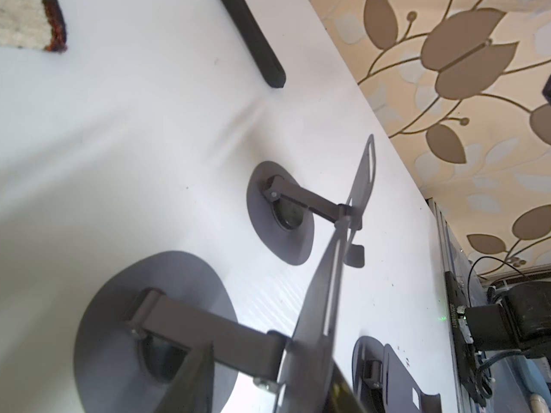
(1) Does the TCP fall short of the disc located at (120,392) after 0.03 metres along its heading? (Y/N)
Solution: N
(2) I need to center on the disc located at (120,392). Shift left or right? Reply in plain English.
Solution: Left!
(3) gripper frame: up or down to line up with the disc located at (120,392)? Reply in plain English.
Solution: Shift down.
